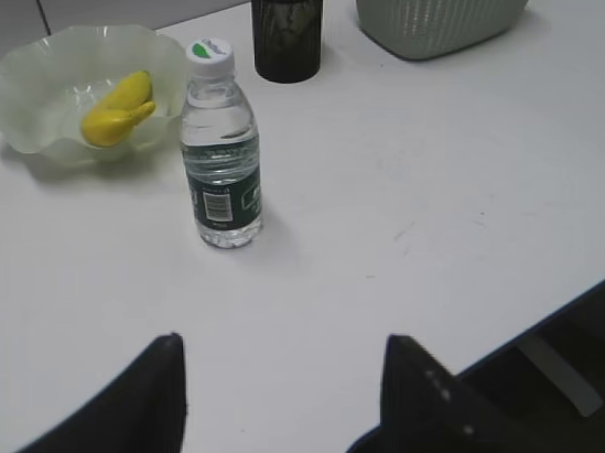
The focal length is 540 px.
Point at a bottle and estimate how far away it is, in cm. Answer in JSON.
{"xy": [223, 161], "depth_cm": 39.0}
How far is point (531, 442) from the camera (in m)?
0.078
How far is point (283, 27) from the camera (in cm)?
57.6
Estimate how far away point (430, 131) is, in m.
0.558
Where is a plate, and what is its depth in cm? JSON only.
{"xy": [11, 99], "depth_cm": 55.9}
